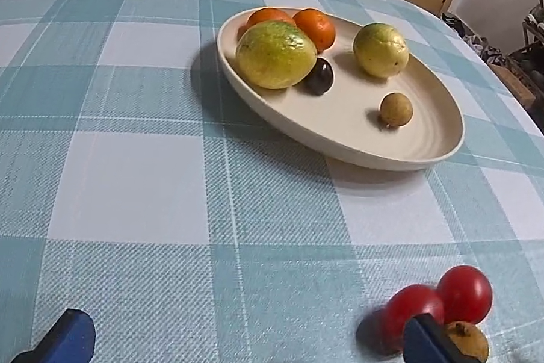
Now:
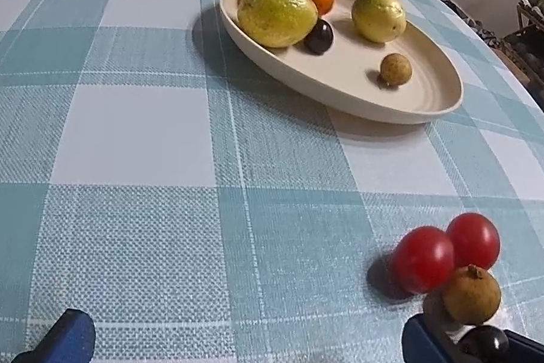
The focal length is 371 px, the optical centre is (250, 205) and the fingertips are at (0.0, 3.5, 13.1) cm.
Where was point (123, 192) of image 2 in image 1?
[118, 250]
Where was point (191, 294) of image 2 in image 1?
[183, 353]
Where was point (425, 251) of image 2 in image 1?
[414, 310]
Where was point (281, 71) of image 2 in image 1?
[277, 120]
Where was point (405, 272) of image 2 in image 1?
[393, 330]
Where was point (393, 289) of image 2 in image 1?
[381, 346]
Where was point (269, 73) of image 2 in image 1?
[266, 120]
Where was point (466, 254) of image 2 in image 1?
[456, 310]
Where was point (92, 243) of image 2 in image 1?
[88, 301]
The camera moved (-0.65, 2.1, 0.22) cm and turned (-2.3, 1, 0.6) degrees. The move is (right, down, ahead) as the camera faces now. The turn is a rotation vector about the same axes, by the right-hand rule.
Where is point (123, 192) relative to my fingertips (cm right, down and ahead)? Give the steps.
Same point in image 1: (118, 250)
Lens distortion: small
Corrected for the turn = (118, 250) rotated by (2.3, -1, -0.6) degrees = (112, 237)
Shift in y = 237 - 192 = 45 px
Pixels from centre = 237 - 205 = 32 px
Depth = (focal length · move down - pixels from centre · move ahead) / shift = (371 · 2.1 - 32 · 0.22) / 45 = (779.1 - 7.04) / 45 = 772.06 / 45 = 17.2 cm
Right of the camera ≈ -6.2 cm
Down from the camera ≈ -0.6 cm
Offset = (right, down, depth) - fingertips = (-6.2, -0.6, 17.2) - (0.0, 3.5, 13.1) = (-6.2, -4.1, 4.1) cm
Is that point where the fingertips would close? no
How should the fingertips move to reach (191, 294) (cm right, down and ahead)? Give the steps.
Same point in image 1: (183, 353)
Lens distortion: too large to triangulate
Estimated depth ≈ 14.5 cm
Right of the camera ≈ -2.4 cm
Down from the camera ≈ 3.6 cm
Offset = (right, down, depth) - fingertips = (-2.4, 3.6, 14.5) - (0.0, 3.5, 13.1) = (-2.4, 0.1, 1.4) cm
Is that point where the fingertips would close? maybe
